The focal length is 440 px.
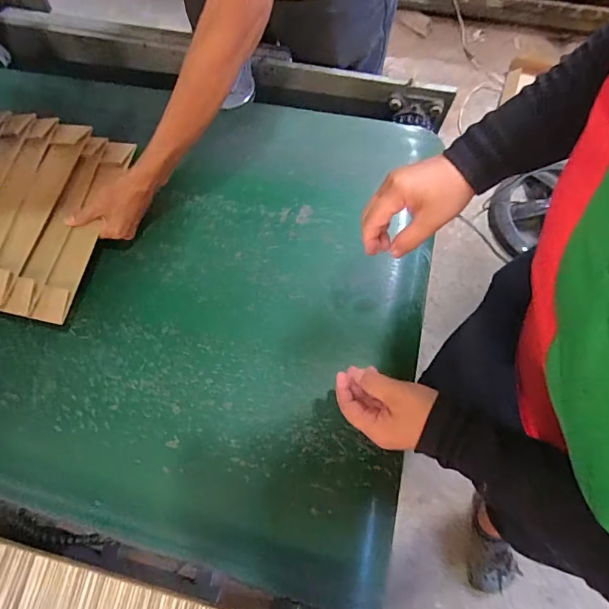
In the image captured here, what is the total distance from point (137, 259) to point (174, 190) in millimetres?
126

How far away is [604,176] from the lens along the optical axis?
25.9 centimetres

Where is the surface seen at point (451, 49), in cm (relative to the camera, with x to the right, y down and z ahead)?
(57.9, -103.5, 188.8)

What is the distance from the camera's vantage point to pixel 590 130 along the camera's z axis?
27.2 cm

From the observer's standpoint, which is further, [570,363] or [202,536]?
[202,536]

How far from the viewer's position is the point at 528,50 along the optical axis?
5.809 feet

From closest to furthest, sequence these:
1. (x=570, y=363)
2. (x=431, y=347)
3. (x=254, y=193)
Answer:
(x=570, y=363) < (x=254, y=193) < (x=431, y=347)

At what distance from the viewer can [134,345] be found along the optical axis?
0.601 m

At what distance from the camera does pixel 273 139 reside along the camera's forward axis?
720mm

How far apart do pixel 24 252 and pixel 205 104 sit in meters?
0.334

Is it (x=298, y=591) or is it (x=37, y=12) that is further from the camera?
(x=37, y=12)

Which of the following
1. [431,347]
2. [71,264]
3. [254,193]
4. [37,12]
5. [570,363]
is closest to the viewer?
[570,363]

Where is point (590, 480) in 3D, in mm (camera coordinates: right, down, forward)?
(154, 97, 257)

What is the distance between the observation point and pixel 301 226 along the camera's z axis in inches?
26.52

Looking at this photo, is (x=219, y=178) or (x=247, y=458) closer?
(x=247, y=458)

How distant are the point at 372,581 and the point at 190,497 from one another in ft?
0.782

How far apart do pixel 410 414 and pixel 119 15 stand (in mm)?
2245

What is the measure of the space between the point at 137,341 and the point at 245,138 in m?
0.370

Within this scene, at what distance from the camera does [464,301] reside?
139.8cm

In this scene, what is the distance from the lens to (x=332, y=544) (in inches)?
20.42

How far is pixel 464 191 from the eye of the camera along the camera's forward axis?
0.430 m

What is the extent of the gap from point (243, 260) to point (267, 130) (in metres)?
0.231

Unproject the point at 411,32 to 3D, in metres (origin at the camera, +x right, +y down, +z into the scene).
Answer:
(0.414, -1.092, 1.855)
